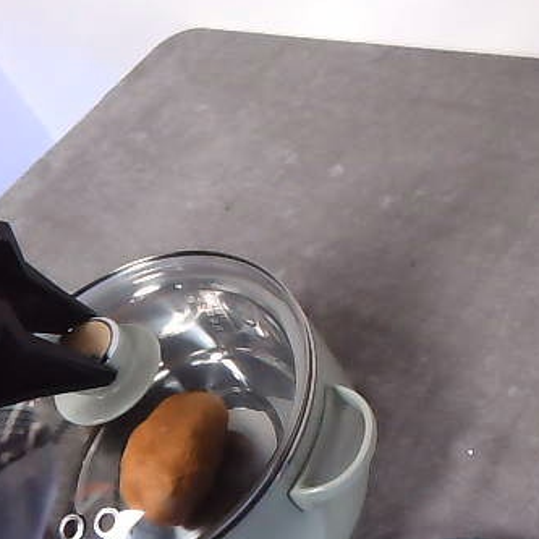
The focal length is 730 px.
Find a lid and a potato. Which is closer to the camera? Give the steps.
Lid: pixel (230, 329), depth ~ 53.1 cm
Potato: pixel (174, 452), depth ~ 46.9 cm
Depths: 46.9 < 53.1
Answer: potato
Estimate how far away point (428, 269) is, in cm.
62.7
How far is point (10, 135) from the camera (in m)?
1.560
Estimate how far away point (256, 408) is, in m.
0.559
